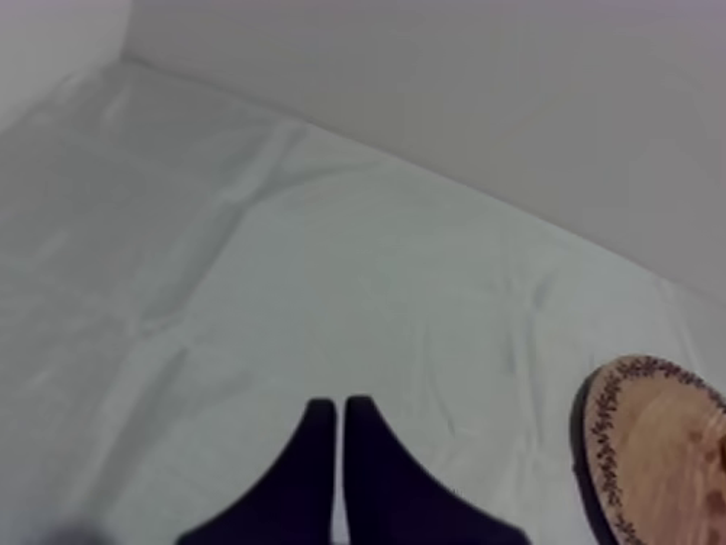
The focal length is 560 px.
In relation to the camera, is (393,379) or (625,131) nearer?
(393,379)

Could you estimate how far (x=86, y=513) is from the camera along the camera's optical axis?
240mm

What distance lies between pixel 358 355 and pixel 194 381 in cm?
11.2

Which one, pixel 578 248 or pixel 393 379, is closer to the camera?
pixel 393 379

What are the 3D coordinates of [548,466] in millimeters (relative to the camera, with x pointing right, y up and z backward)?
(128, -131, -352)

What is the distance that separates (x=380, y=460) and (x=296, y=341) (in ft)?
0.943

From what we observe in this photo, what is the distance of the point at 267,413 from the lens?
0.320m

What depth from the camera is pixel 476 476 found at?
332mm

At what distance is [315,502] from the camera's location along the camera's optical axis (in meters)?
0.076

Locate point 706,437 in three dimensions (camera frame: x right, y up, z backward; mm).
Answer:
(308, -144, -415)

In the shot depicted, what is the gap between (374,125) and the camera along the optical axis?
0.588 metres

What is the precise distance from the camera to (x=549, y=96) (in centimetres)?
53.3

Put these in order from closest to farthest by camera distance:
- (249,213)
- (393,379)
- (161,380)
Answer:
1. (161,380)
2. (393,379)
3. (249,213)

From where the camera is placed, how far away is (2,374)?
0.908 feet

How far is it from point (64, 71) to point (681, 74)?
2.090 feet

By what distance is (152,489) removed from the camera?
26.3 cm

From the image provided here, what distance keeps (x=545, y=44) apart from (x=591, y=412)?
349 mm

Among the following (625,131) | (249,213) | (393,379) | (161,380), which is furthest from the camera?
(625,131)

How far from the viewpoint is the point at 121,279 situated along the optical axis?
0.360 m

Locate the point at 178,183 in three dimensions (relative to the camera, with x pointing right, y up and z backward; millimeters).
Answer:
(-155, 76, -454)

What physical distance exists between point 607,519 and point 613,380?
136 millimetres

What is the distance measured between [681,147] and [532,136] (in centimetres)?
17.3
